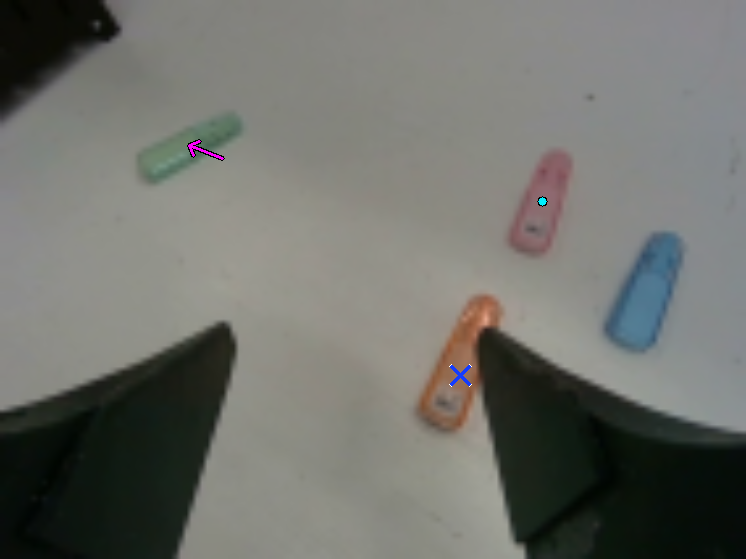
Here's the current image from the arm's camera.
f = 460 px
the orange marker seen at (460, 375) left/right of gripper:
right
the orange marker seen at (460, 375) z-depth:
263 millimetres
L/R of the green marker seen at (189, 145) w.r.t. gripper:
left
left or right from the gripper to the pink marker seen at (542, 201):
right
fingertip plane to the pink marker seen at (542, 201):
157 millimetres
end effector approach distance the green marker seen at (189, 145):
224 millimetres
